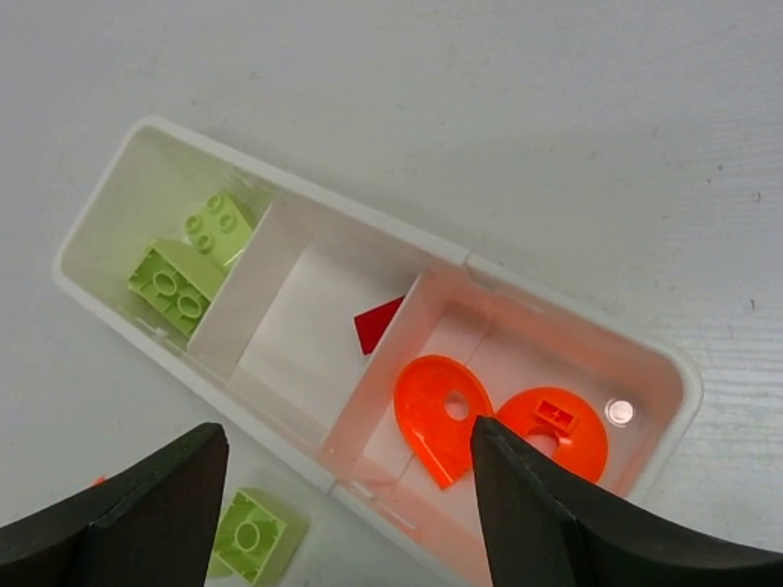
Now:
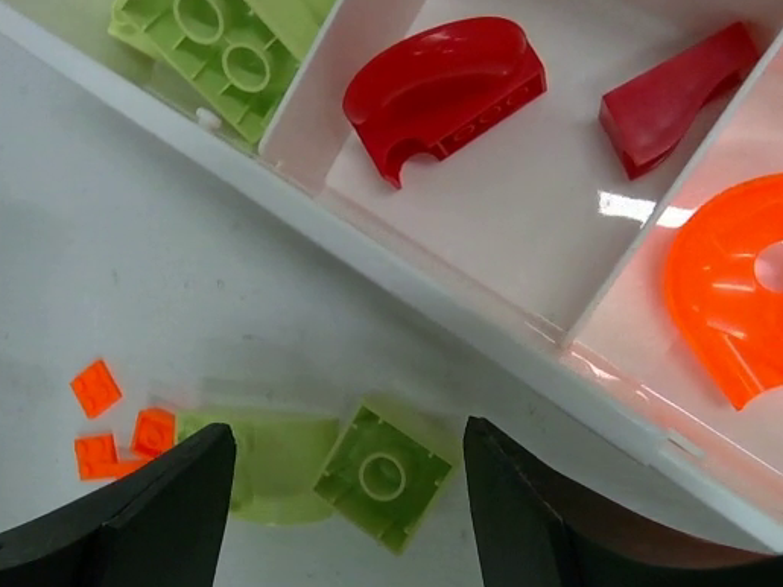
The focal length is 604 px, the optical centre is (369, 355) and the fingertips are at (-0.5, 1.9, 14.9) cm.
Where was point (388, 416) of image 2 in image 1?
[253, 498]
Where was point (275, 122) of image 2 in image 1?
[196, 333]
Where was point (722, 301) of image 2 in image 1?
[430, 425]
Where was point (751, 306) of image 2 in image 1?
[446, 429]
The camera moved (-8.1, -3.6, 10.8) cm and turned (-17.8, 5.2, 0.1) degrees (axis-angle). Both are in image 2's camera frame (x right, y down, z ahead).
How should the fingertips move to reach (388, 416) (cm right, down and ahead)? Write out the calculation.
Match in image 1: (253, 498)
Lens distortion: small
With the camera's turn undone = (253, 498) rotated by (17.8, -5.2, -0.1) degrees = (198, 309)
Shift in x = 198 - 388 = -190 px
Pixels from centre = 198 - 369 = -171 px
Depth = (focal length * move right - pixels from centre * move ahead) / shift = (604 * (-8.1) - (-171) * 10.8) / (-190) = (-4892.4 - (-1846.8)) / (-190) = -3045.6 / (-190) = 16.0 cm
Right of the camera = (x - centre x) * depth / focal length = (388 - 369) * 16.0 / 604 = 0.5 cm
Down from the camera = (y - centre y) * depth / focal length = (416 - 355) * 16.0 / 604 = 1.6 cm
From the fingertips = (right, down, depth) - fingertips = (0.5, 1.6, 16.0) - (-0.5, 1.9, 14.9) = (1.0, -0.3, 1.1) cm
Is that point where the fingertips would close? maybe
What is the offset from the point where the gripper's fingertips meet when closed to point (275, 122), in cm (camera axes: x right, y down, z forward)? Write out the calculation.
Match in image 1: (196, 333)
Lens distortion: small
With the camera's turn undone = (196, 333) rotated by (17.8, -5.2, -0.1) degrees = (121, 133)
Shift in x = 121 - 275 = -154 px
Pixels from centre = 121 - 369 = -248 px
Depth = (focal length * move right - pixels from centre * move ahead) / shift = (604 * (-8.1) - (-248) * 10.8) / (-154) = (-4892.4 - (-2678.4)) / (-154) = -2214 / (-154) = 14.4 cm
Right of the camera = (x - centre x) * depth / focal length = (275 - 369) * 14.4 / 604 = -2.2 cm
Down from the camera = (y - centre y) * depth / focal length = (122 - 355) * 14.4 / 604 = -5.6 cm
From the fingertips = (right, down, depth) - fingertips = (-2.2, -5.6, 14.4) - (-0.5, 1.9, 14.9) = (-1.7, -7.5, -0.5) cm
Is that point where the fingertips would close? no
